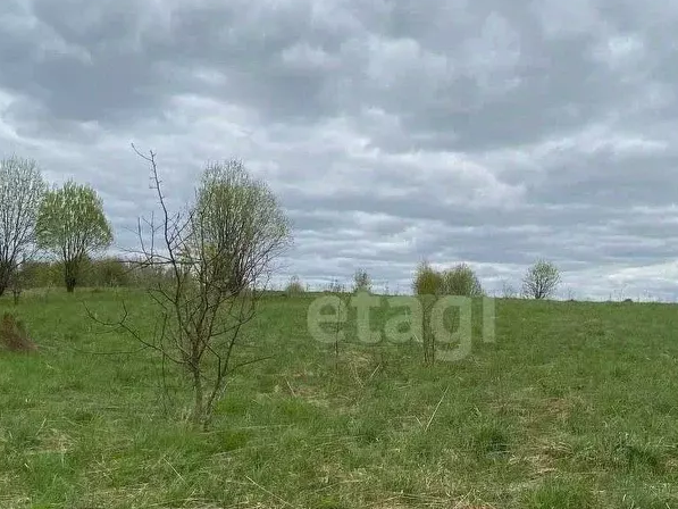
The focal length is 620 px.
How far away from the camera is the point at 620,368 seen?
10.1 meters

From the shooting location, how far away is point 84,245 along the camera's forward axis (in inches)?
1421

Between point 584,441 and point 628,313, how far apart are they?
15.5 meters

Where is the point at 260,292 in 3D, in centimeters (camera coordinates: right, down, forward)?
(-94, 50, 780)

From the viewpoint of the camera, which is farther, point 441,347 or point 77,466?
point 441,347

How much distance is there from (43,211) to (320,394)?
28.7 metres

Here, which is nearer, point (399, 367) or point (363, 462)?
point (363, 462)

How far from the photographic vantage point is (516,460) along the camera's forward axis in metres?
5.54

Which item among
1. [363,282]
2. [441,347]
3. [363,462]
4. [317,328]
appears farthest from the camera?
[363,282]

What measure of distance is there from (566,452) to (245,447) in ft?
10.4

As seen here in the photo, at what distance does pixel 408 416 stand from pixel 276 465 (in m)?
2.44

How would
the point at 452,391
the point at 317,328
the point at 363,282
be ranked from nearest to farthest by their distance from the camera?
the point at 452,391, the point at 317,328, the point at 363,282

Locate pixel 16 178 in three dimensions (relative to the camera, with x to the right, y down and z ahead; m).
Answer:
(-14.48, -3.24, 30.43)

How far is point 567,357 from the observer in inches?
456

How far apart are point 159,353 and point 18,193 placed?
21.0 metres

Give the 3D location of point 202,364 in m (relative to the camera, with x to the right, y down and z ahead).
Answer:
(-1.72, 1.43, 8.07)

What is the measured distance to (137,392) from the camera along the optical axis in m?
9.32

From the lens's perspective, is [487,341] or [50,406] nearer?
[50,406]

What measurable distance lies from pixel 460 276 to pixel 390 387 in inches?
523

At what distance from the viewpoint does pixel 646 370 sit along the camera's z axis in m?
9.91

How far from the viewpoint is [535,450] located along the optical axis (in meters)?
5.85

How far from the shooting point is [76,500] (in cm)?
462

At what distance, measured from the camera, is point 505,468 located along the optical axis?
17.5 feet
